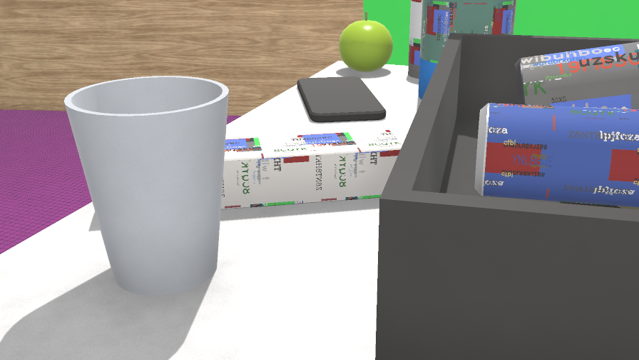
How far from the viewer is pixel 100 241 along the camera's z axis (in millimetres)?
390

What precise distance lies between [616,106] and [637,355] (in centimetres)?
27.4

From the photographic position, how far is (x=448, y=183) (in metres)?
0.460

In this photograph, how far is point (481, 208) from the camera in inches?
9.66

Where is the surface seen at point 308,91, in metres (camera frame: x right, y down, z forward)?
(-0.011, -0.089, 0.680)

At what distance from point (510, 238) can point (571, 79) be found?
11.08 inches

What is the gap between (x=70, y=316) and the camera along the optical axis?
31.8cm

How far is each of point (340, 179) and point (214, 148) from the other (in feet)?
0.438

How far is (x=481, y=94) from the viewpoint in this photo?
0.599m

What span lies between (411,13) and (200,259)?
496 mm

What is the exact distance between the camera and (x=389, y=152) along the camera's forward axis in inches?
17.14

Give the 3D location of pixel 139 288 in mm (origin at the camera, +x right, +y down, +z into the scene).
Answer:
(-88, 53, 334)

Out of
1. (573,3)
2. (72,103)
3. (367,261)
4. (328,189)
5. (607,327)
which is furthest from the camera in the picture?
(573,3)

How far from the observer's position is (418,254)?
0.847 feet

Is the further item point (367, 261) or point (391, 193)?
point (367, 261)

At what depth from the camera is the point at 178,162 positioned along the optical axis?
0.306 metres

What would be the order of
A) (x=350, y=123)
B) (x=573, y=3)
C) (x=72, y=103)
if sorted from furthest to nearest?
(x=573, y=3), (x=350, y=123), (x=72, y=103)

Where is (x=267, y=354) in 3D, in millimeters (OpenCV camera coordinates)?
(-22, 74, 289)

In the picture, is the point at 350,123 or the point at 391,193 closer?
the point at 391,193

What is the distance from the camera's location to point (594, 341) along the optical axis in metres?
0.253

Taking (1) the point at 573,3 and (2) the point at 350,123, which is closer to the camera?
(2) the point at 350,123

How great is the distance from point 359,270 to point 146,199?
11.6cm

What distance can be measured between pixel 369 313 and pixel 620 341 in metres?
0.110
